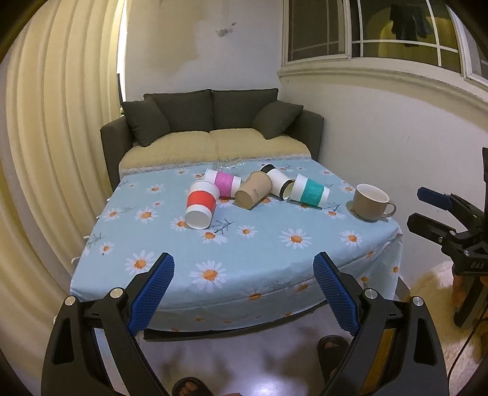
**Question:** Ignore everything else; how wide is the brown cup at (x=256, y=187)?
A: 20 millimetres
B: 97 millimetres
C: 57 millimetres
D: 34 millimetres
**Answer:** C: 57 millimetres

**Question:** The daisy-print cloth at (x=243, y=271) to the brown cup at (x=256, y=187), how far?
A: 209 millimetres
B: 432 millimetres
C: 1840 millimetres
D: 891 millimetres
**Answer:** A: 209 millimetres

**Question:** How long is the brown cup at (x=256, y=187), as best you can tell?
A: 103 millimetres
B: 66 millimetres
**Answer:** A: 103 millimetres

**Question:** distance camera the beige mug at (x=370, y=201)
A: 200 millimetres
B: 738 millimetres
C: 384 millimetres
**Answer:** C: 384 millimetres

